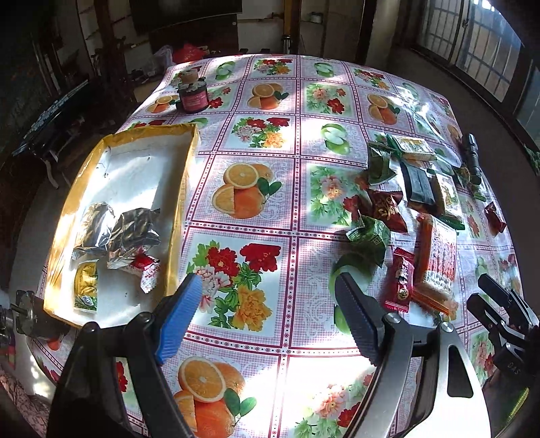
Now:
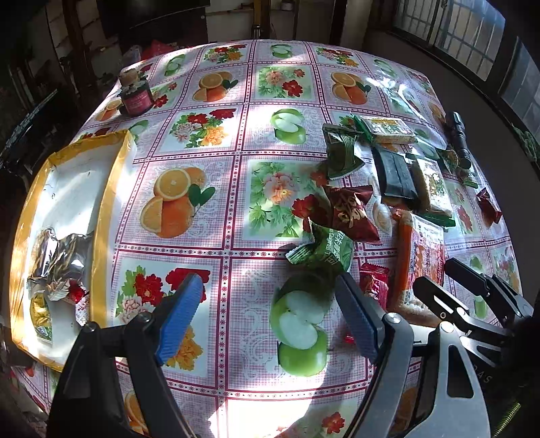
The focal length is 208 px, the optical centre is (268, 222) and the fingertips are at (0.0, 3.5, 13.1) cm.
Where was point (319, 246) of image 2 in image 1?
[368, 230]
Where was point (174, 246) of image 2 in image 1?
[247, 226]
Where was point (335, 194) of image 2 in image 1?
[376, 195]
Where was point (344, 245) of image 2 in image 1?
[384, 231]
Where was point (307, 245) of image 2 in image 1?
[360, 229]
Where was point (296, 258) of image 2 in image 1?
[352, 236]
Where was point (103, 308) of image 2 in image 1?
[175, 275]
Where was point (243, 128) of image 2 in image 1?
[299, 136]
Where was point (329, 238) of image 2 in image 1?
[375, 225]
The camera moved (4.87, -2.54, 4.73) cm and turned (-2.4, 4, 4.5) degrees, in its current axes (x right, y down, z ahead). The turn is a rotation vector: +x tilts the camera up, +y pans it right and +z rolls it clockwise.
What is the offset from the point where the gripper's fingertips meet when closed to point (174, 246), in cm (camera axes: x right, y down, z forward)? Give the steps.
Match in image 1: (247, 226)
Lens distortion: too large to triangulate
Estimated depth ≈ 17.7 cm
Right of the camera ≈ -8.6 cm
Down from the camera ≈ 2.3 cm
From the fingertips = (right, down, depth) − fingertips = (-8.6, 2.3, 17.7) − (0.0, 3.5, 13.1) = (-8.6, -1.2, 4.6) cm
Between the fingers? no
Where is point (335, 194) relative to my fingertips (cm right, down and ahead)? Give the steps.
Match in image 1: (376, 195)
Lens distortion: too large to triangulate
Estimated depth ≈ 18.1 cm
Right of the camera ≈ 6.1 cm
Down from the camera ≈ -2.6 cm
From the fingertips = (right, down, depth) − fingertips = (6.1, -2.6, 18.1) − (0.0, 3.5, 13.1) = (6.1, -6.1, 5.0) cm
Between the fingers? no
